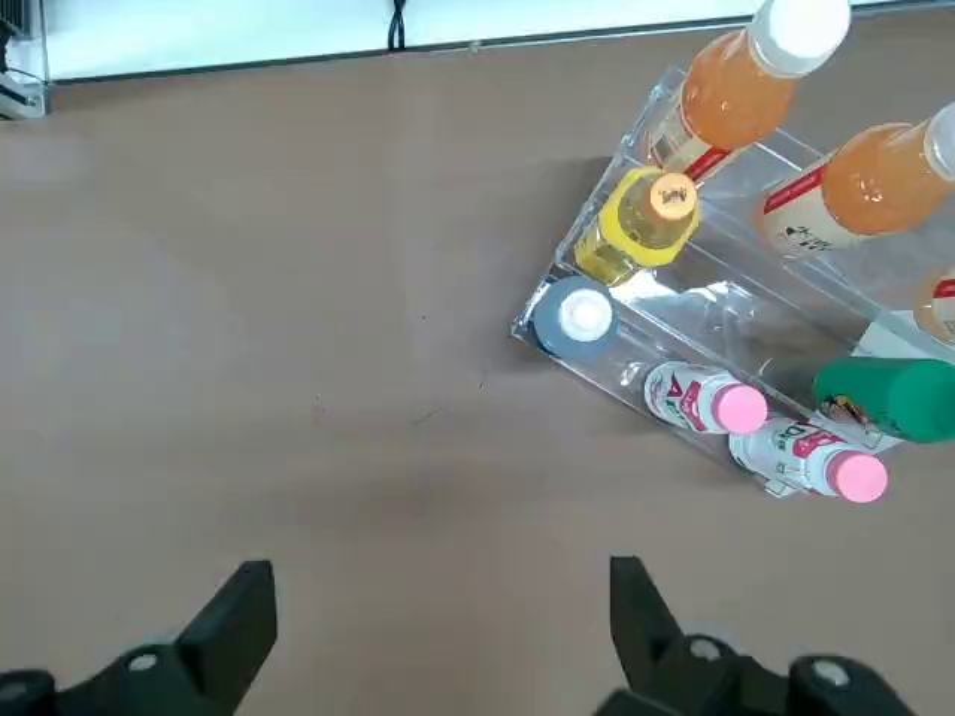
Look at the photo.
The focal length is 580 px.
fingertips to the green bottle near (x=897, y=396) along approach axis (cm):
28.3
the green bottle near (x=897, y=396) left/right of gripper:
right
